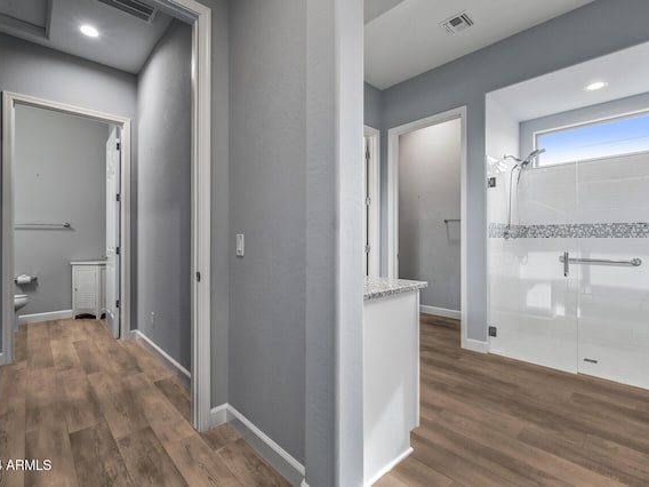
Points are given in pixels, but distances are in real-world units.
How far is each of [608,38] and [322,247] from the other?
280cm

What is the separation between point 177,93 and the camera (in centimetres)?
251

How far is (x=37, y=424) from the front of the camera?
186 cm

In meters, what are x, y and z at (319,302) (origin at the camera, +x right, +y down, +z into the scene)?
(-0.02, 0.22, 1.19)

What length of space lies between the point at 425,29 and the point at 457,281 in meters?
3.06

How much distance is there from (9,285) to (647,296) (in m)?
5.11

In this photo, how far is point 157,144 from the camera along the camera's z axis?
2.86m

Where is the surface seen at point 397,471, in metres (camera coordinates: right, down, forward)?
(0.34, 1.07, 1.46)

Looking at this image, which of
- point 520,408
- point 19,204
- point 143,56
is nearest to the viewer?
point 520,408

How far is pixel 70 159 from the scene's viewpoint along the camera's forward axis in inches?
173

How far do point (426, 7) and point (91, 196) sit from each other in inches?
185

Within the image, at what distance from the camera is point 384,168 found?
3.83 m

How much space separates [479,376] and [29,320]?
5.11 m

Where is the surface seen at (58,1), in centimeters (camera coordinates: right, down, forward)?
(-197, -180, 241)

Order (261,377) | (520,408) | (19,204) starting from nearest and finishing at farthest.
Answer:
1. (261,377)
2. (520,408)
3. (19,204)

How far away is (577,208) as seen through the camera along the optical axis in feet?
8.84

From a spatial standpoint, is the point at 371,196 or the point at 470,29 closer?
the point at 470,29

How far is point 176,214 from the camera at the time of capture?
251cm

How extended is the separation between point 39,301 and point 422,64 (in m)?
5.37

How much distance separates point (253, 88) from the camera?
5.42ft

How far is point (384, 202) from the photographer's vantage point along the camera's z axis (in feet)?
12.6

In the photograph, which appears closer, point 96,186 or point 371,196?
point 371,196
